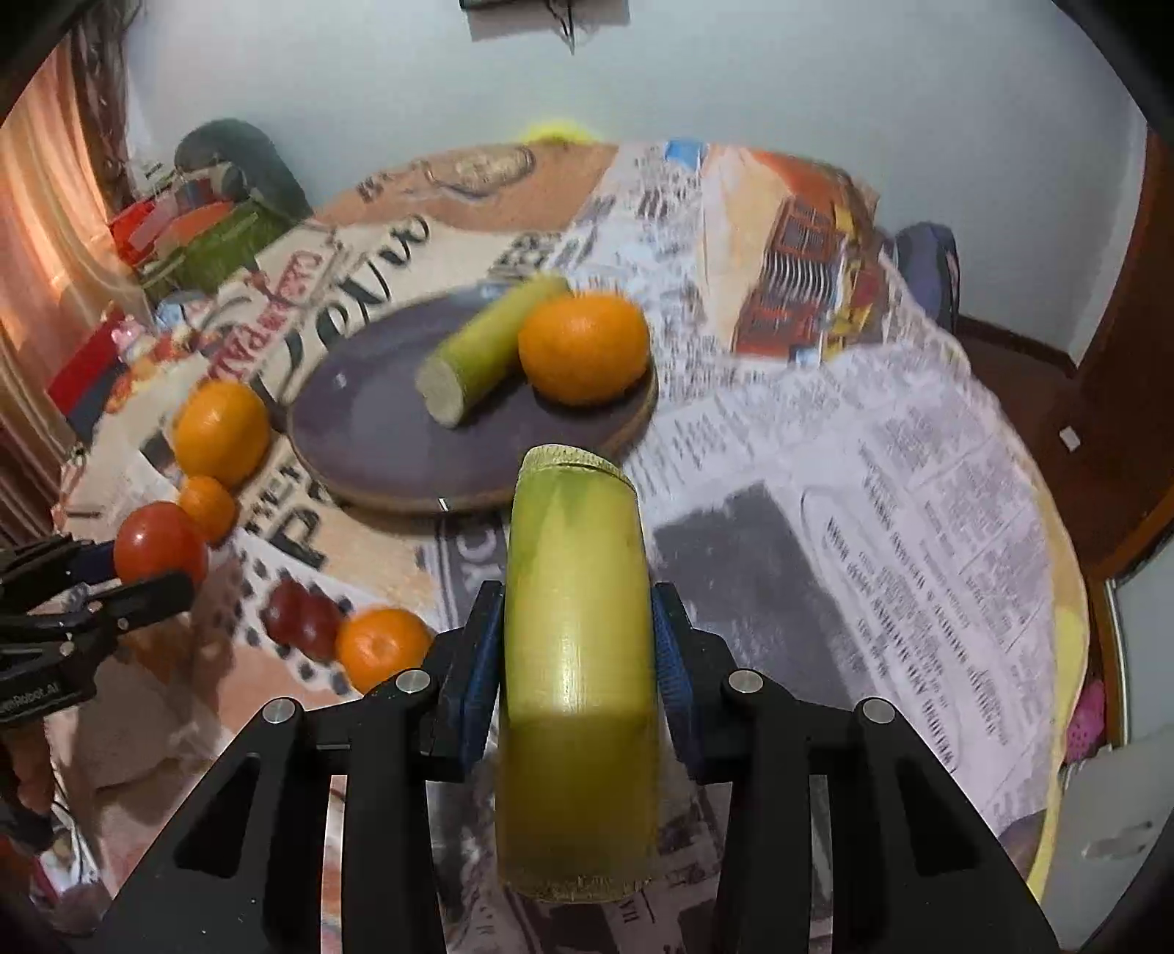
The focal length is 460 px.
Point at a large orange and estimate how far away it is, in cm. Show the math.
Location: (580, 346)
Endpoints: (521, 359), (649, 339)
Span in pixels = sqrt((649 - 521)^2 + (359 - 339)^2) = 130 px
Physical span ≈ 5.8 cm
Depth = focal length * physical span / span in pixels = 460 * 5.8 / 130 = 20.5 cm
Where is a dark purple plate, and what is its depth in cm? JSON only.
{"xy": [365, 435], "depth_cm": 21.0}
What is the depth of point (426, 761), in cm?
6.3
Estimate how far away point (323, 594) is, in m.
0.17
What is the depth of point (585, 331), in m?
0.19
